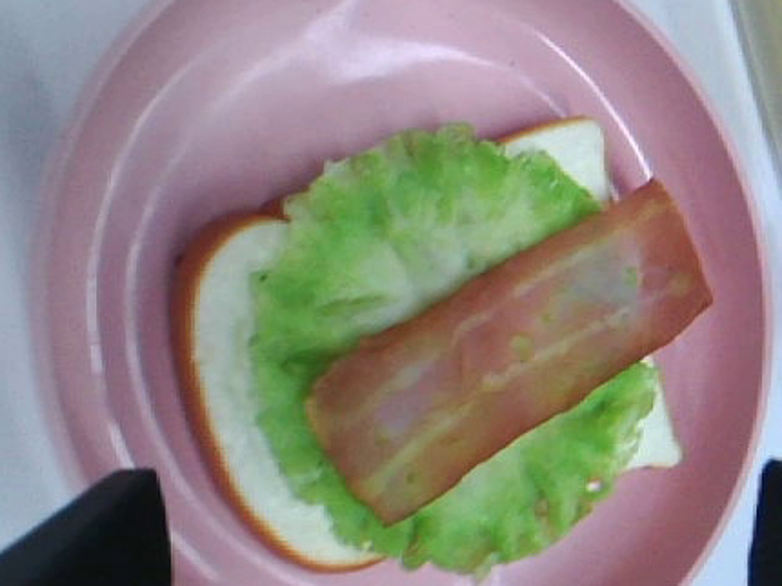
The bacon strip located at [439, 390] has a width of 4.3 cm.
